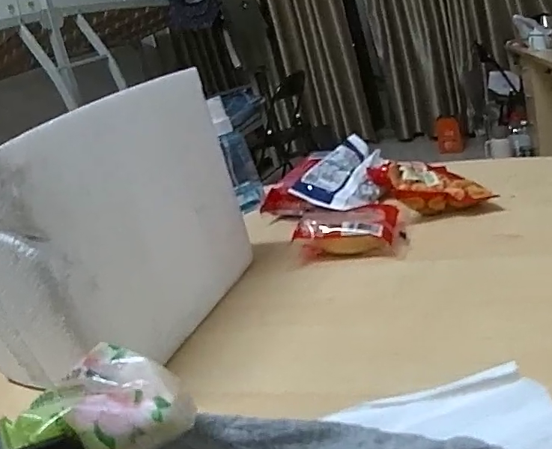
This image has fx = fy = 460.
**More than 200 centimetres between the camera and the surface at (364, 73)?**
Yes.

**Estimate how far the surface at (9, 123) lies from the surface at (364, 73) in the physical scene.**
268 centimetres.

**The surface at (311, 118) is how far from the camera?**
375 centimetres.

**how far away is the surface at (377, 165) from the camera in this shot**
45 centimetres.

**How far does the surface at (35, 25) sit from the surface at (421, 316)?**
215 centimetres.

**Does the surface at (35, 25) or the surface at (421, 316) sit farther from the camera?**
The surface at (35, 25).

